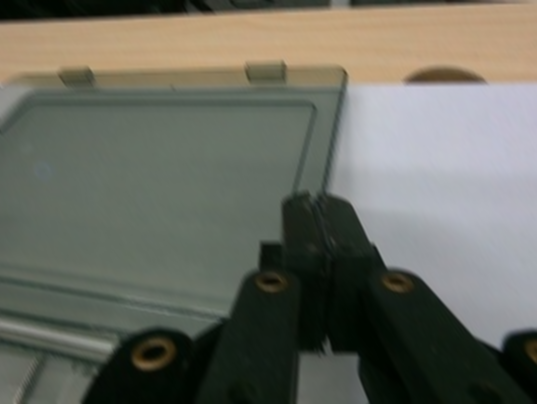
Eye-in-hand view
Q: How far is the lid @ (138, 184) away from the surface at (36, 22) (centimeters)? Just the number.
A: 25.7
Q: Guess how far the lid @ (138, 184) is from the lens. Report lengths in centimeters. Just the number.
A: 16.7
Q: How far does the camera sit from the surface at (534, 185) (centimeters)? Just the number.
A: 13.2
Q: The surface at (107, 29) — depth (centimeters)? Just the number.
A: 29.1
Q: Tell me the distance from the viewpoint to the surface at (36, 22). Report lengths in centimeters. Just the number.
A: 32.1
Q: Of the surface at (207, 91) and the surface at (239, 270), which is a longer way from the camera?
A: surface at (207, 91)
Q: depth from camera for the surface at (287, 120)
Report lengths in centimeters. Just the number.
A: 16.8
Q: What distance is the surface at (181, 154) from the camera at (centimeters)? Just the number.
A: 17.2
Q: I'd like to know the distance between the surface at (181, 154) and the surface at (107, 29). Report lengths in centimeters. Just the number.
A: 18.6
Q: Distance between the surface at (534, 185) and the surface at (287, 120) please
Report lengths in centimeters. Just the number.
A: 10.3
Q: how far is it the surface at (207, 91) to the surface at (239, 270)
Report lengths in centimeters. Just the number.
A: 10.7
